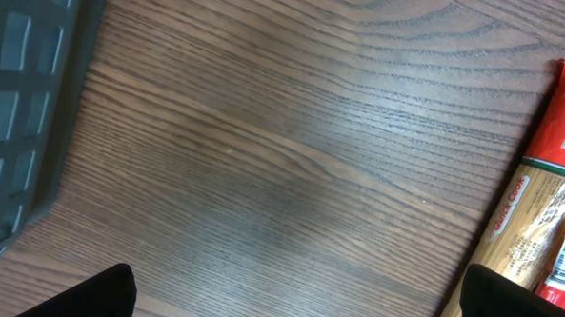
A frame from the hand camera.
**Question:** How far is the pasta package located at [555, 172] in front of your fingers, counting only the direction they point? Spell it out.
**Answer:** Ten centimetres

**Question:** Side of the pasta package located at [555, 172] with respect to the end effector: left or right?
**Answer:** Right

